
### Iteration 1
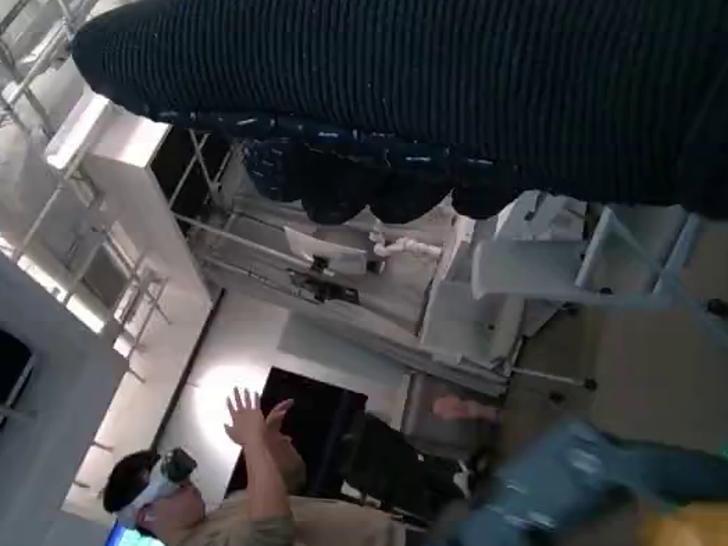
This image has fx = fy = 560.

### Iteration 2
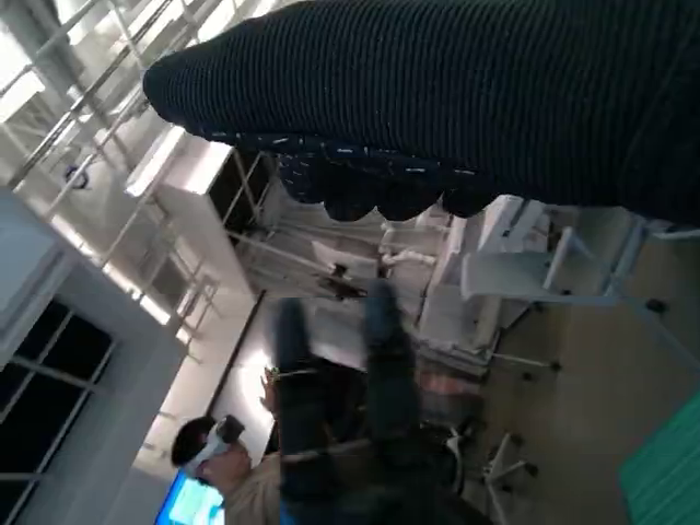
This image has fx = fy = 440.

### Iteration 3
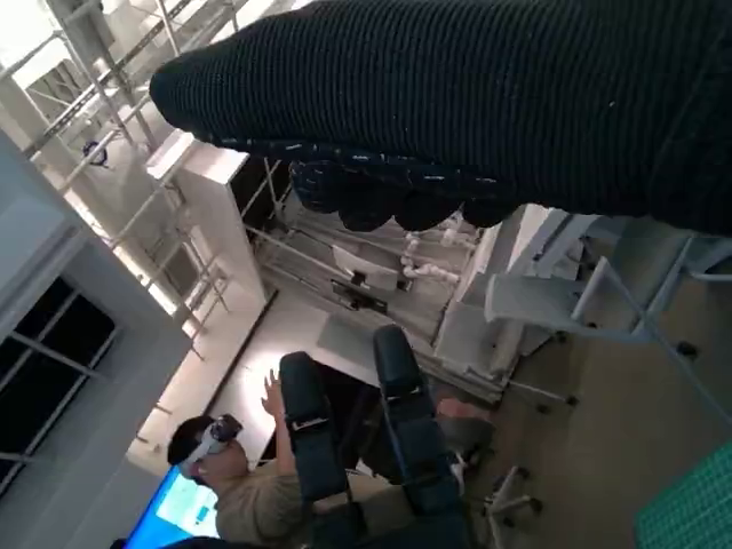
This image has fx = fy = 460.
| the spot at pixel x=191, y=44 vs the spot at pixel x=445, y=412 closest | the spot at pixel x=191, y=44 |
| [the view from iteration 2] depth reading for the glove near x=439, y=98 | 7.0 cm |
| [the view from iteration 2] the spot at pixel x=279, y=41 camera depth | 7.8 cm |
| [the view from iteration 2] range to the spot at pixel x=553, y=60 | 6.2 cm |
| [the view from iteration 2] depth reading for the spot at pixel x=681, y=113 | 5.6 cm |
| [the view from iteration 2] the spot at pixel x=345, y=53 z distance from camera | 7.3 cm |
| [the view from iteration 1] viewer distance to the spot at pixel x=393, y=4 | 8.3 cm |
